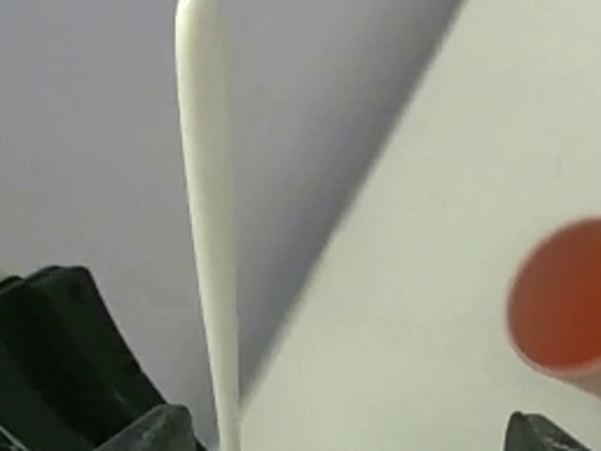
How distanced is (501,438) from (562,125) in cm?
24.5

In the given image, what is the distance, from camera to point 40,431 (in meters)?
0.29

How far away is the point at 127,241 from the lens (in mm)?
791

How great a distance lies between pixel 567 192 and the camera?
2.170 feet

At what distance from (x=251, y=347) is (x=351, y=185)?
0.18 m

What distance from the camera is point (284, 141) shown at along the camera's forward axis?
0.85 metres

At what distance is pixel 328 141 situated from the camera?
0.88 metres

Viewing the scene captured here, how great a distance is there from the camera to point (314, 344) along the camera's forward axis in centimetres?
79.1

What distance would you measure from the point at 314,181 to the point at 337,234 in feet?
0.23

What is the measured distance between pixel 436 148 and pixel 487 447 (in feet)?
0.92

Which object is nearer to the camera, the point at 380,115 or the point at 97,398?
the point at 97,398

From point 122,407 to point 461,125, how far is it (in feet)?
1.75

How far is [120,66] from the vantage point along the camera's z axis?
0.75m

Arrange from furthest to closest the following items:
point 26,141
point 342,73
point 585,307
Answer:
point 342,73
point 26,141
point 585,307

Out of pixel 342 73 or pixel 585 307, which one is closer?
pixel 585 307

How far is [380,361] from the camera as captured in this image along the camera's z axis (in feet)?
2.38

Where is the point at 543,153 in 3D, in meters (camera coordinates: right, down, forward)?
(0.185, -0.054, 0.696)

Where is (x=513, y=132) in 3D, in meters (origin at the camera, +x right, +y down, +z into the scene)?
(0.169, -0.073, 0.730)

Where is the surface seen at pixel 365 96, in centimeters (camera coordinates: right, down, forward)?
(6.3, -12.0, 88.7)

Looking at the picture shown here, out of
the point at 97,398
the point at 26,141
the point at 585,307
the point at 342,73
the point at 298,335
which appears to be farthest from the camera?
the point at 342,73

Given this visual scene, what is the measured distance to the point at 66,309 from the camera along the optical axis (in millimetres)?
312

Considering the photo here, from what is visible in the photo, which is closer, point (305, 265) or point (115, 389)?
point (115, 389)

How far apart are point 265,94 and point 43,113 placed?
19.6cm
